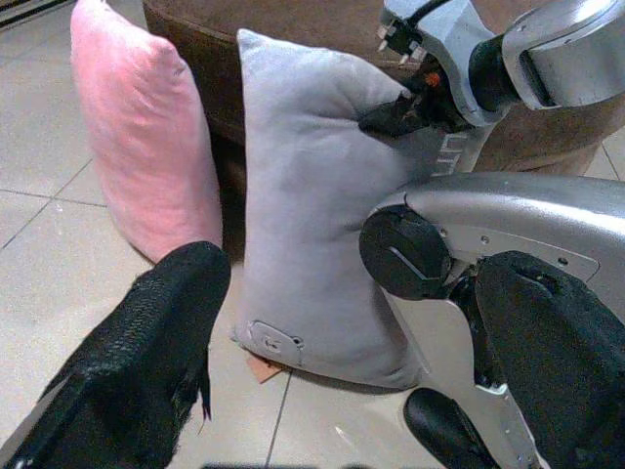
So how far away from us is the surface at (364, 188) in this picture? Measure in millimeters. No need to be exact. Approximately 379 mm.
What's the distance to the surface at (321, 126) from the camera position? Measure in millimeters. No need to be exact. Around 375 mm.
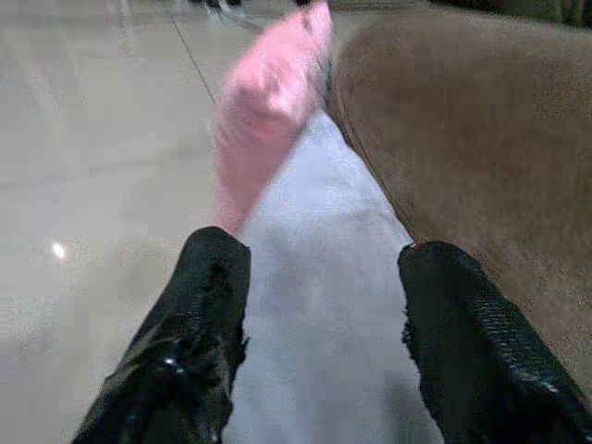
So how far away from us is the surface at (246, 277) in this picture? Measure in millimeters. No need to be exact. Approximately 92 mm.
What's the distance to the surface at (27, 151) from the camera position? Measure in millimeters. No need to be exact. Around 805 mm.
